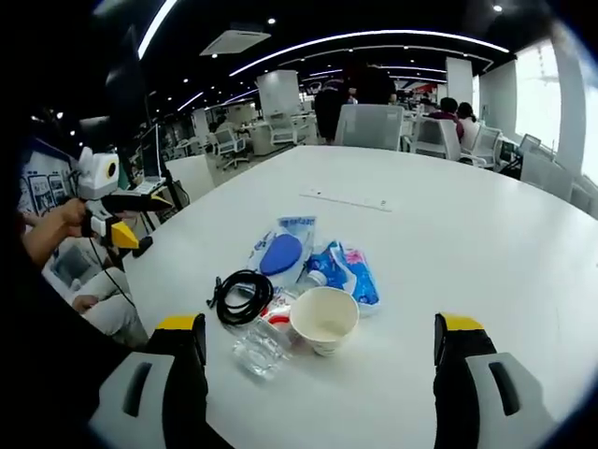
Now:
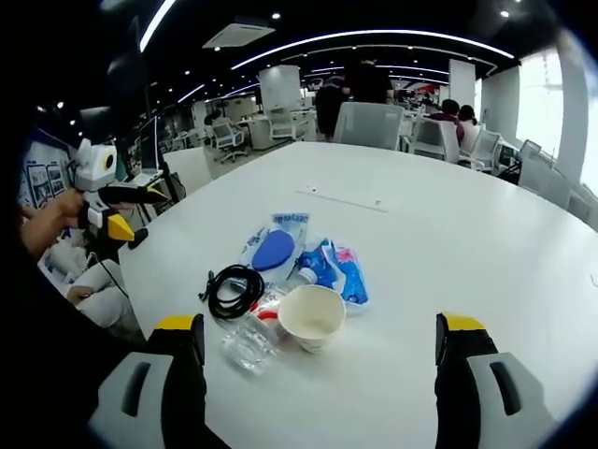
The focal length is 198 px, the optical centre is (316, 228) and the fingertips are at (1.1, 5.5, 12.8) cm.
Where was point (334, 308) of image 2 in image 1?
[347, 309]
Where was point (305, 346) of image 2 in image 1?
[317, 349]
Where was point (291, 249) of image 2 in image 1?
[299, 252]
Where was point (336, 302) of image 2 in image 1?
[349, 303]
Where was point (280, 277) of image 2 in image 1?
[289, 281]
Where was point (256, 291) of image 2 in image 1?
[265, 296]
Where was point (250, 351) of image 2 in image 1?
[262, 356]
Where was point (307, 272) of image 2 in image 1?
[317, 274]
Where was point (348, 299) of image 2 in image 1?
[360, 300]
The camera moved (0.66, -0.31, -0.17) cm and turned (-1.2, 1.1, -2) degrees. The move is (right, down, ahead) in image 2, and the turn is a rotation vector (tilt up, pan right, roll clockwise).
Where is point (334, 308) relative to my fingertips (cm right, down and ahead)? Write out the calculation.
Same point in image 1: (347, 309)
Lens distortion: small
With the camera's turn undone = (347, 309) rotated by (1.2, -1.1, 2) degrees = (340, 305)
Parallax in x = 340 - 334 = 6 px, too small to triangulate
Depth by eye ≈ 23.2 cm
Right of the camera ≈ 2.3 cm
Down from the camera ≈ 10.0 cm
Offset = (right, down, depth) - fingertips = (2.3, 10.0, 23.2) - (1.1, 5.5, 12.8) = (1.2, 4.5, 10.4) cm
Would closing now pinch that exact spot? no
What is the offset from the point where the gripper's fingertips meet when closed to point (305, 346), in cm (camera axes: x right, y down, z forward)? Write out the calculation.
Same point in image 1: (317, 349)
Lens distortion: too large to triangulate
Depth by eye ≈ 22.0 cm
Right of the camera ≈ -1.5 cm
Down from the camera ≈ 15.1 cm
Offset = (right, down, depth) - fingertips = (-1.5, 15.1, 22.0) - (1.1, 5.5, 12.8) = (-2.6, 9.6, 9.2) cm
Would closing now pinch that exact spot? no
